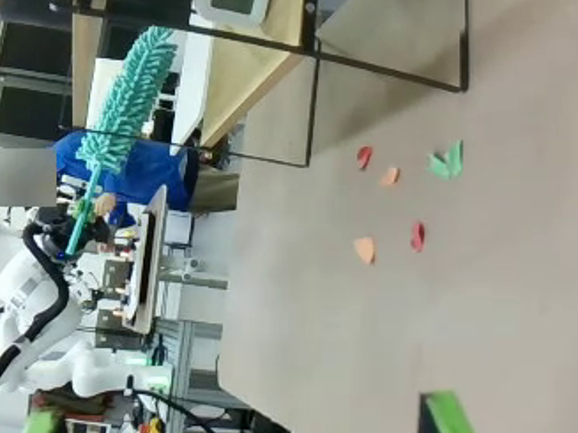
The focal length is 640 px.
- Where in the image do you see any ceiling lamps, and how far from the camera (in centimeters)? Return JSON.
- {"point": null, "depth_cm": null}
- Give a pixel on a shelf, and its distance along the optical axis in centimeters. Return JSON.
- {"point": [269, 66], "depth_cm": 58.1}
